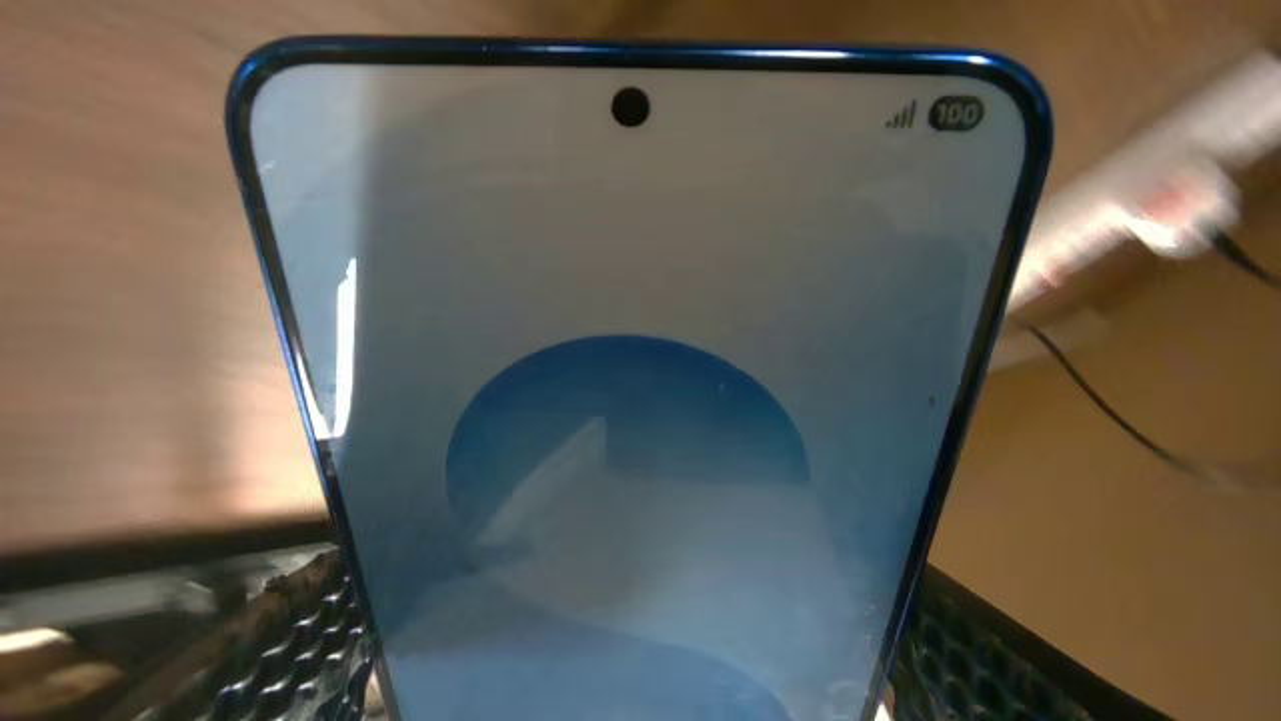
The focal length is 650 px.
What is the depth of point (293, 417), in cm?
30.7
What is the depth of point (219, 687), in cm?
6.2
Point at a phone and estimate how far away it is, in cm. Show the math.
Location: (643, 257)
Opposite edges: (293, 379), (979, 379)
Size in pixels = 979 − 293 = 686 px
Real size ≈ 7.4 cm
Distance = focal length × real size ÷ size in pixels = 650 × 7.4 ÷ 686 = 7.0 cm
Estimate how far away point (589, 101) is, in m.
0.057
